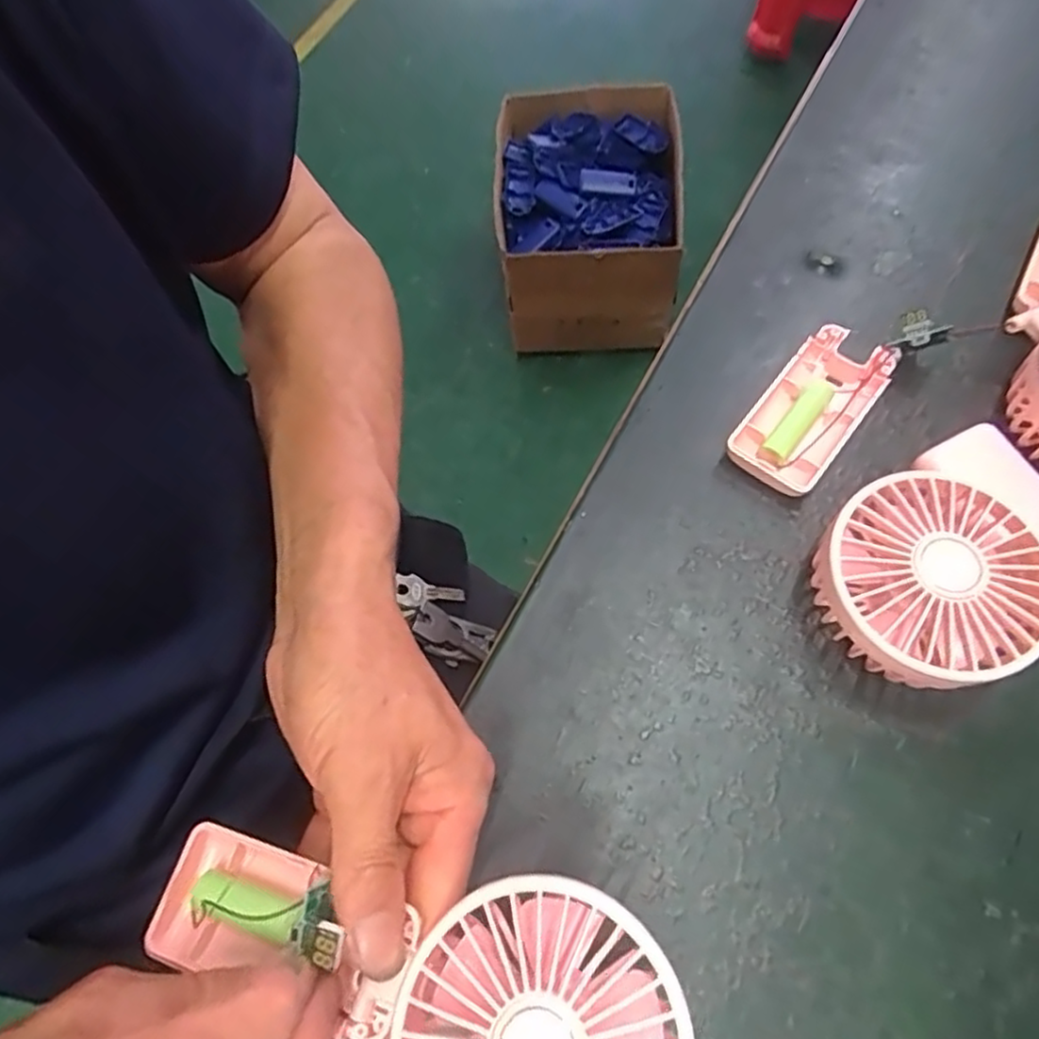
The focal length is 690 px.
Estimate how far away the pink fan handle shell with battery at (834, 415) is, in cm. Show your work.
Edges: (885, 346), (777, 491)
Physical size ≈ 9.1 cm
Size in the image = √((885 - 777)² + (491 - 346)²) = 181 px
Distance = focal length × physical size / size in the image = 690 × 9.1 / 181 = 34.7 cm
